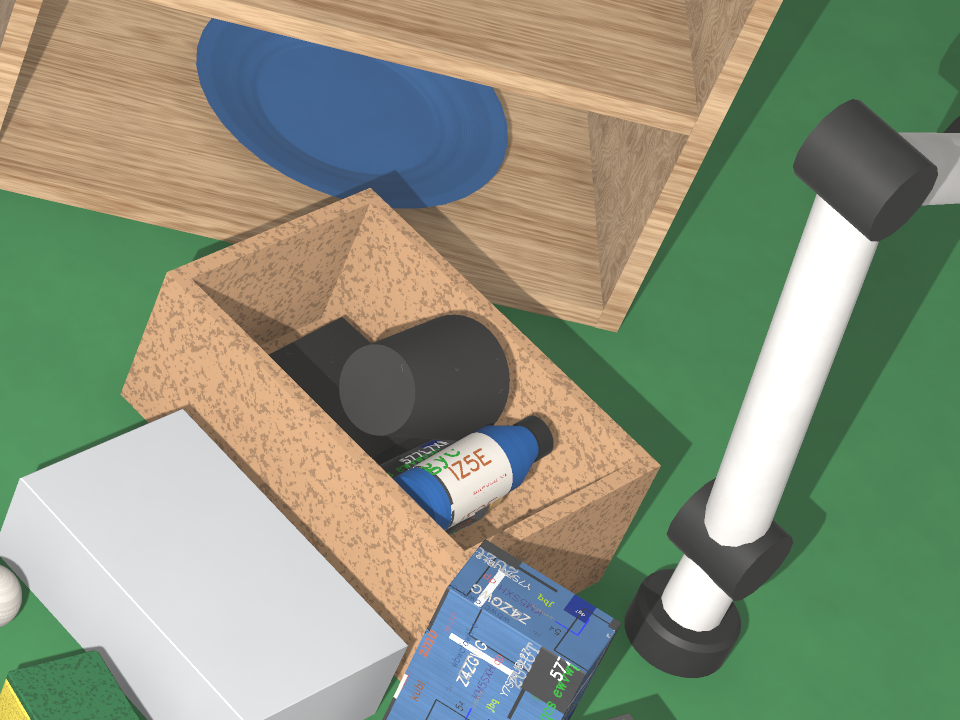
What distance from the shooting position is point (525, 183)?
9.307ft

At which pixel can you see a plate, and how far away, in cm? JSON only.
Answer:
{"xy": [351, 117], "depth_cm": 281.7}

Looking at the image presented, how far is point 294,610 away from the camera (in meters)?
2.36

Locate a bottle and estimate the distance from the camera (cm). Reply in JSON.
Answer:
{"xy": [476, 470], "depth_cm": 244.9}

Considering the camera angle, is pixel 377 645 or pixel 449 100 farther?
pixel 449 100

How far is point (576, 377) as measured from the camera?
272.2 centimetres

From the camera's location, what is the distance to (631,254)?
8.924 ft

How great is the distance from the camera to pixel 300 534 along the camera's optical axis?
94.76 inches

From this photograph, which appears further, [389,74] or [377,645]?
[389,74]

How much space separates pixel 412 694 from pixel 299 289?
389 millimetres

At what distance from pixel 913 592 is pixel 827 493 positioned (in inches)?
4.05

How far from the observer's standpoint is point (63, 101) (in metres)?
2.72

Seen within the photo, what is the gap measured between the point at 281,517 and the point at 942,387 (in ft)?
2.19

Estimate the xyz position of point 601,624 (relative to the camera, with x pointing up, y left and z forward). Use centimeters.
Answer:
(-16.6, -7.6, 229.7)

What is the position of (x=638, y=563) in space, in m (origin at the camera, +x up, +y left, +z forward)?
(-0.145, -0.113, 2.602)

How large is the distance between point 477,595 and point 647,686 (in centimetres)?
27.6

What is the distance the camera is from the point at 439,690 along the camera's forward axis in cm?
232.3

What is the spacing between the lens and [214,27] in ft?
9.24

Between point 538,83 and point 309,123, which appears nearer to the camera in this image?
point 538,83
